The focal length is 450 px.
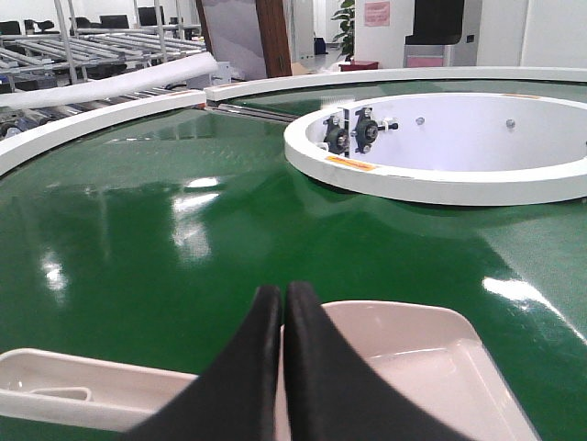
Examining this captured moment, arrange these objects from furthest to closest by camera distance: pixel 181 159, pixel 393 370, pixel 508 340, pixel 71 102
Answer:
1. pixel 71 102
2. pixel 181 159
3. pixel 508 340
4. pixel 393 370

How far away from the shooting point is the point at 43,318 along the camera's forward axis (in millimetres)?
411

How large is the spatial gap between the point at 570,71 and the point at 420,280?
1.28 meters

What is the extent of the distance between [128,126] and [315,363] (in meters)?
1.14

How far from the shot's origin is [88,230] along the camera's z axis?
578 millimetres

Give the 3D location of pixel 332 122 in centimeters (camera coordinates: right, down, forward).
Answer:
(11.0, -16.5, 96.1)

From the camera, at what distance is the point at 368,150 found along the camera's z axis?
3.507 feet

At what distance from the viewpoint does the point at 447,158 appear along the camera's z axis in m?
1.10

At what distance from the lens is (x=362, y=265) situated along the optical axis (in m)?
0.46

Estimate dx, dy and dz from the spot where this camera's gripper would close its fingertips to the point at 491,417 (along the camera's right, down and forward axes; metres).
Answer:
(0.129, 0.103, 0.159)

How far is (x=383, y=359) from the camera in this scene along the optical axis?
13.05 inches

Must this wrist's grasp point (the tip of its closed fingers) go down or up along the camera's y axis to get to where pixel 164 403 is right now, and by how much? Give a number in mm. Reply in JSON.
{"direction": "down", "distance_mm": 107}

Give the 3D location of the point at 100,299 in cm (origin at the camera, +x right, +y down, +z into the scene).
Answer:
(-17.1, 9.4, 43.3)

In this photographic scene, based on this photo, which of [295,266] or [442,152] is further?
[442,152]

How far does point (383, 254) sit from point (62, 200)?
0.48m

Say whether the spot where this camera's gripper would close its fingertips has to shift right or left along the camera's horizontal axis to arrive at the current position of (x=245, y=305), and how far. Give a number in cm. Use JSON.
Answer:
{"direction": "left", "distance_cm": 3.2}

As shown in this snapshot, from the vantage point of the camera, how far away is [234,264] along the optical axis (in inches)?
18.91

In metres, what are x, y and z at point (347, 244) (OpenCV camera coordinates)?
(0.073, 0.049, 0.501)

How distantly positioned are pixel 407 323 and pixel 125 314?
0.24 meters

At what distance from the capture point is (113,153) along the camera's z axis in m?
0.90

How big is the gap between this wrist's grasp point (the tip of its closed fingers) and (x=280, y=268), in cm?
34.7

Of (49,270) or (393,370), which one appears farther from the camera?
(49,270)

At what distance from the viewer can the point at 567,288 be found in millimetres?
401

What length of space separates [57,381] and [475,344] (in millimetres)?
300

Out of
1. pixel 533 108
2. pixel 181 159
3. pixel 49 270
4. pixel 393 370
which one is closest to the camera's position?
pixel 393 370

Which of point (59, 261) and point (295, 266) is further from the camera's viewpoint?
point (59, 261)

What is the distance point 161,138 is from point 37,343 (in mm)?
670
